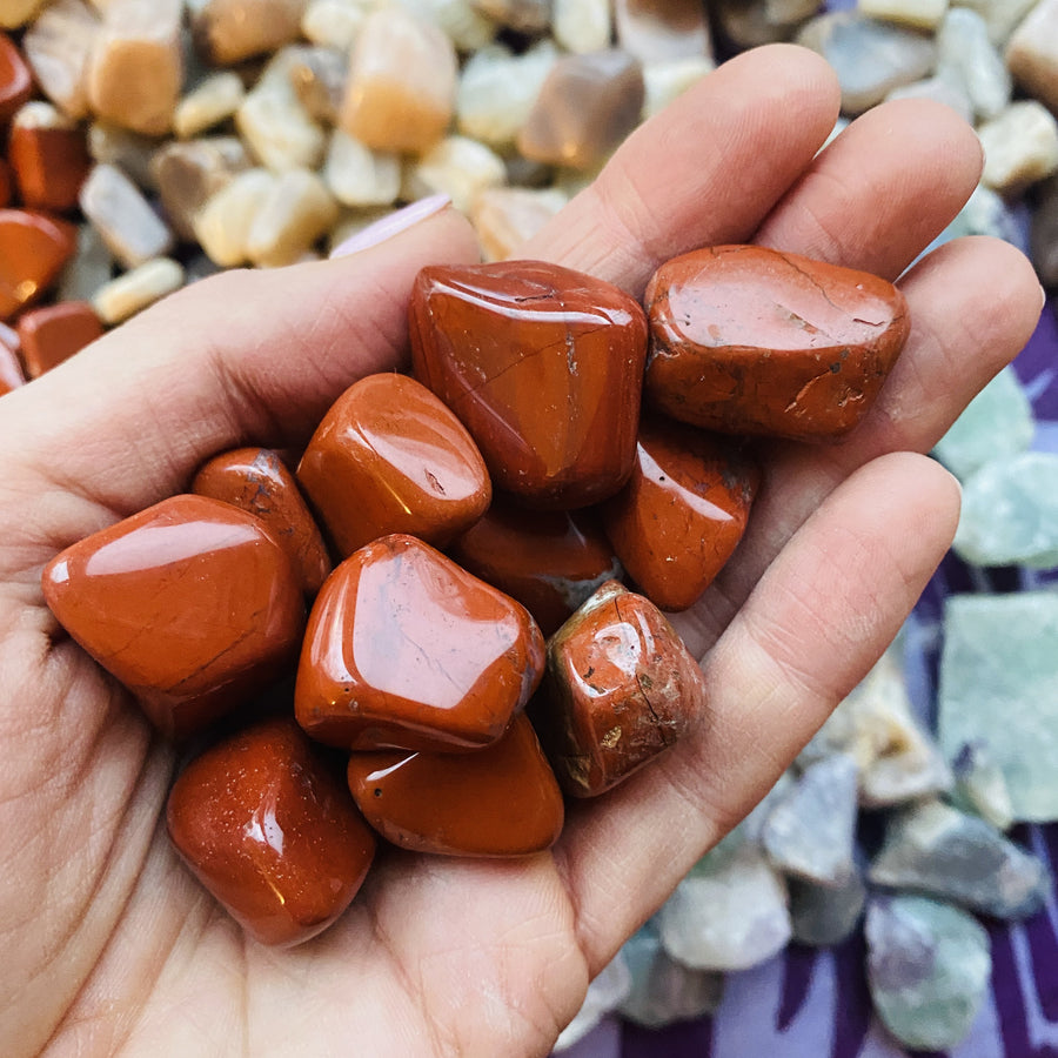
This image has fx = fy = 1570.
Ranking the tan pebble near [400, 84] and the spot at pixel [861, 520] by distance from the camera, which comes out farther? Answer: The tan pebble near [400, 84] is the farther one.
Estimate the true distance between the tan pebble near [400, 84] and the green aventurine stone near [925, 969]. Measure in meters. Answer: Looks like 0.163 m.
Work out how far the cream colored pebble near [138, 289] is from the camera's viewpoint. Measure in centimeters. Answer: The camera is 26.5 cm from the cream colored pebble near [138, 289].
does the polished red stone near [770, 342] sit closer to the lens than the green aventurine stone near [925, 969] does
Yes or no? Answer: Yes.
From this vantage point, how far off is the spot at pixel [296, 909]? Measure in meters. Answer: Looks like 0.181 m.
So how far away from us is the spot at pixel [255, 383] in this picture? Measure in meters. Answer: The depth is 0.202 m.
